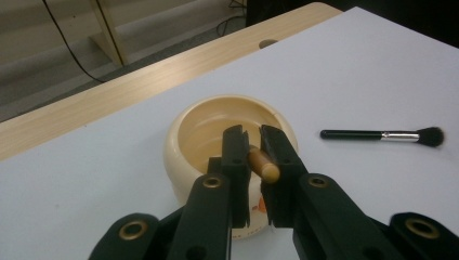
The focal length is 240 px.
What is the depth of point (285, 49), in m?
0.421
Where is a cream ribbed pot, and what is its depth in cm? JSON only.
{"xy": [182, 159], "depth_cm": 15.7}
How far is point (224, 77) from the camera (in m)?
0.368
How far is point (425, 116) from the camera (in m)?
0.324
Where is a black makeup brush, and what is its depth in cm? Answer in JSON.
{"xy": [380, 134], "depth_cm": 28.8}
